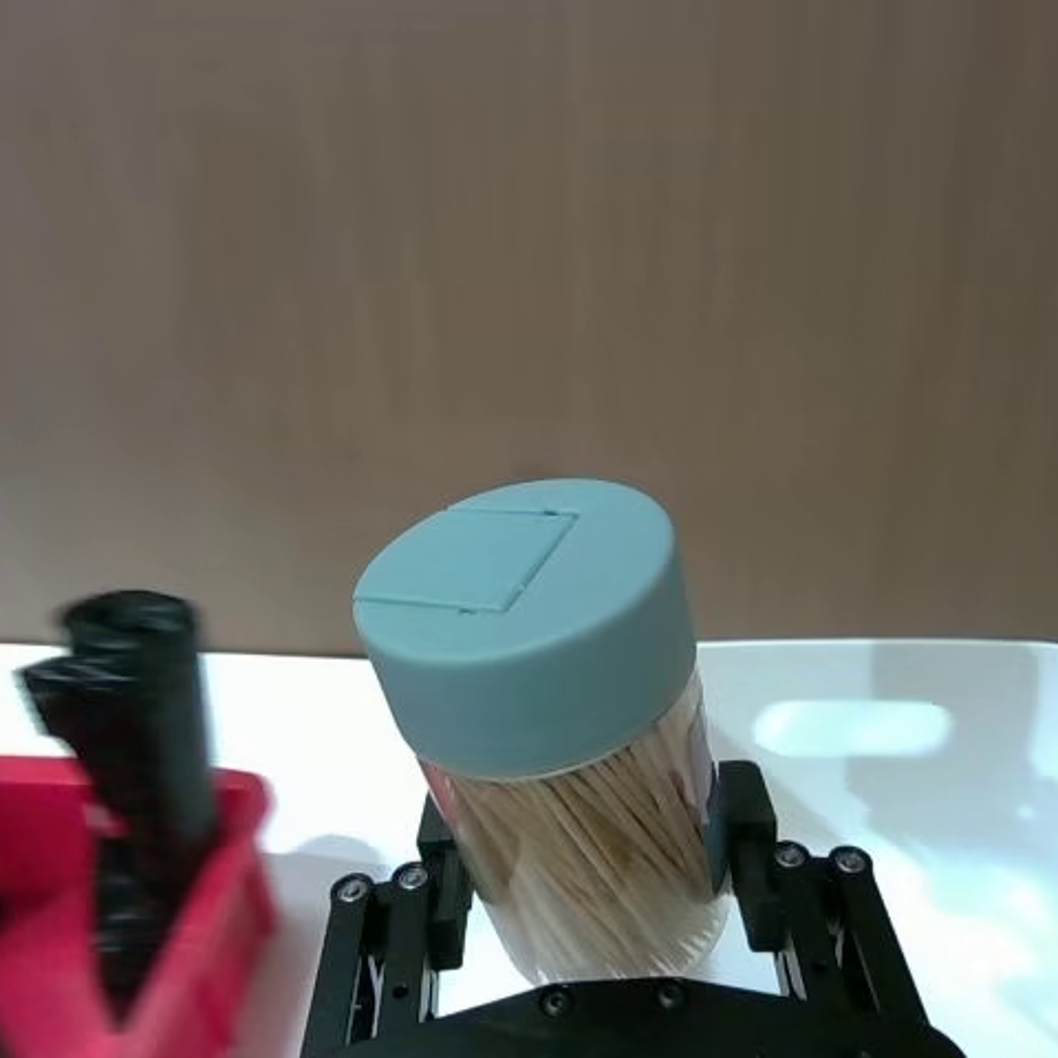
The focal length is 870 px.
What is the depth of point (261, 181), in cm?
38.6
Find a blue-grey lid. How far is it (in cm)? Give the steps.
Pixel: (523, 622)
Edges: (380, 678), (682, 578)
Size in pixels = sqrt((682 - 380)^2 + (678 - 578)^2) = 318 px
True size ≈ 4.2 cm
Depth = focal length * true size / size in pixels = 870 * 4.2 / 318 = 11.5 cm
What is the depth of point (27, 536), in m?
0.501
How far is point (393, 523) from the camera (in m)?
0.474
